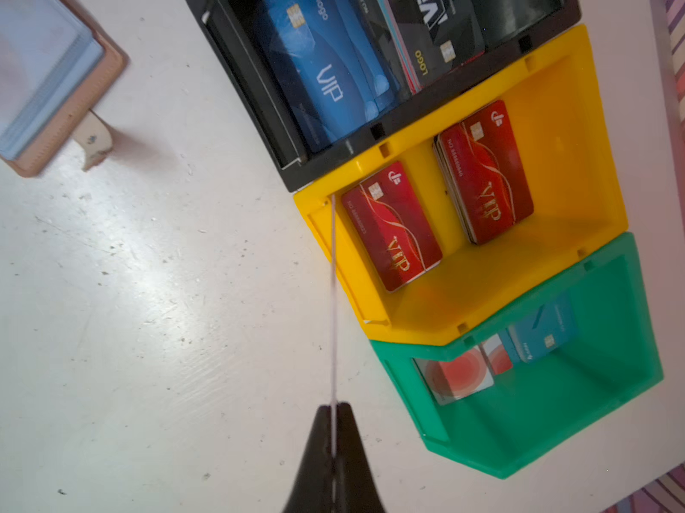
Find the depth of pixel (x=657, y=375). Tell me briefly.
Pixel (x=657, y=375) lies at roughly 0.217 metres from the camera.
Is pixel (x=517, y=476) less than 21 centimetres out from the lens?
no
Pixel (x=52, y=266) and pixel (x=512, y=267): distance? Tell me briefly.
The straight-line distance between pixel (x=52, y=266) and pixel (x=512, y=267) is 0.333 metres.
